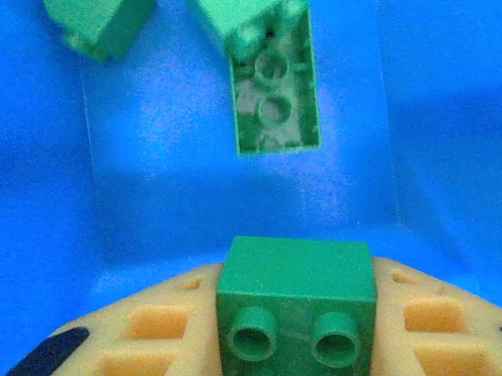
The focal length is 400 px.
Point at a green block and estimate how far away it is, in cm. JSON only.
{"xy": [295, 300], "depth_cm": 7.0}
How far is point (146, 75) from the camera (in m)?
0.16
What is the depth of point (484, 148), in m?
0.12
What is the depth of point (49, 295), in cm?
11.5
